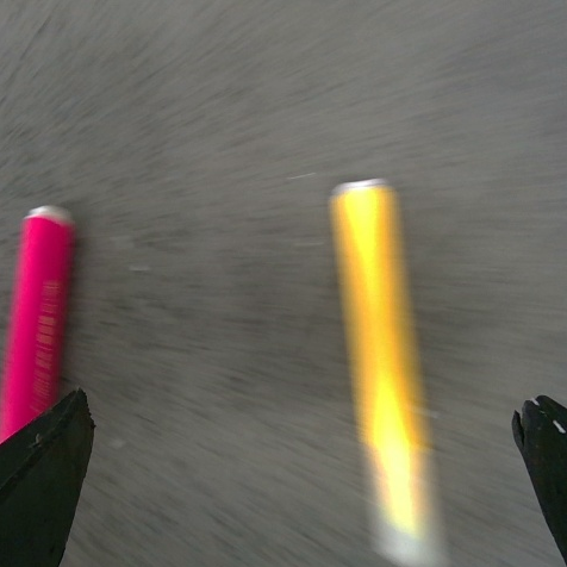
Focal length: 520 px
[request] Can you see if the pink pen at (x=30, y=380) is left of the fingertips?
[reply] yes
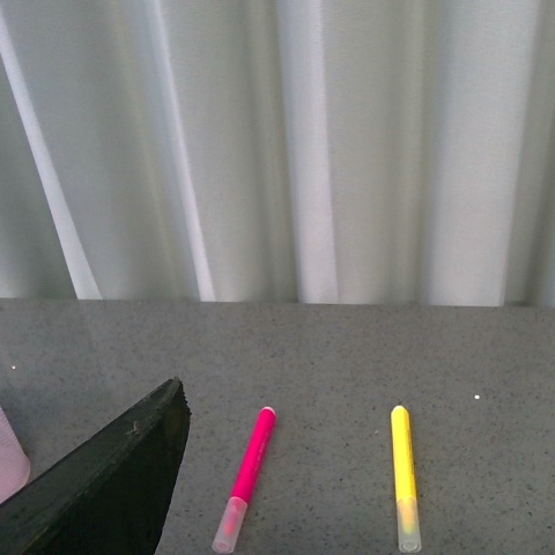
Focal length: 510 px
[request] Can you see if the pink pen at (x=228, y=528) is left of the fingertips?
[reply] yes
